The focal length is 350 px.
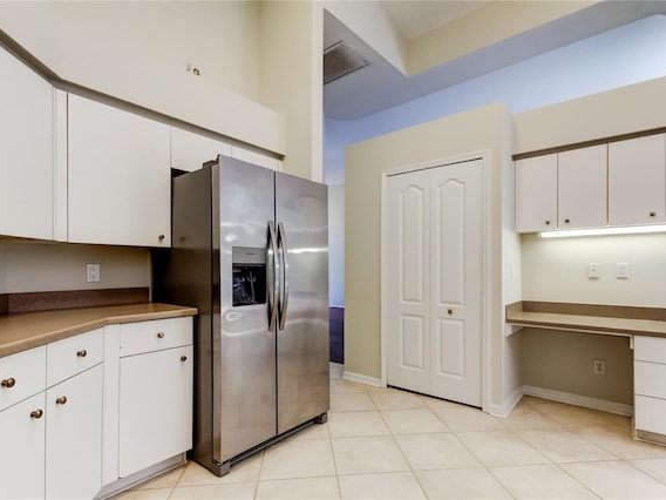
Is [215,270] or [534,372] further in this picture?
[534,372]

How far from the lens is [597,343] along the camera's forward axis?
2.86 metres

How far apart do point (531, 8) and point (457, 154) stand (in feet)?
5.11

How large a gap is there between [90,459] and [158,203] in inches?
56.0

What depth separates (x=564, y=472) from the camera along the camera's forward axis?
1.96 meters

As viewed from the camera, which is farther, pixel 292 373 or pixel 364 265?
pixel 364 265

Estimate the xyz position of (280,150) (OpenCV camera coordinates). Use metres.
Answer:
(-0.45, -0.86, 3.00)

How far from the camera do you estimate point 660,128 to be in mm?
2432

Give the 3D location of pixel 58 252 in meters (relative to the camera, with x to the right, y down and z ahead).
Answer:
(-1.66, 0.02, 2.11)

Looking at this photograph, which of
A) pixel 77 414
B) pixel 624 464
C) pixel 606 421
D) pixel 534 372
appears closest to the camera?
pixel 77 414

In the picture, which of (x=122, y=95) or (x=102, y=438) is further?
(x=122, y=95)

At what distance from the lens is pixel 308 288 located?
245cm

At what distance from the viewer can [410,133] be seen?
3.27 meters

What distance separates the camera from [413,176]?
3.24m

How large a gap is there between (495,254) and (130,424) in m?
2.69

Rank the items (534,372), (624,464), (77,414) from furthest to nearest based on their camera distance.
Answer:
1. (534,372)
2. (624,464)
3. (77,414)

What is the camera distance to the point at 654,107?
2437 mm

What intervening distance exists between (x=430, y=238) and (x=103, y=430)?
2657 millimetres

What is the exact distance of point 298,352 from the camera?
7.77ft

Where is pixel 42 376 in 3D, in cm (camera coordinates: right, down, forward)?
(-115, 50, 138)

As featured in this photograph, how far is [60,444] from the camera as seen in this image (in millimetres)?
1461

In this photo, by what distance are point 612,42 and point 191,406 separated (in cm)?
450

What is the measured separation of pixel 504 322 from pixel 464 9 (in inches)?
122
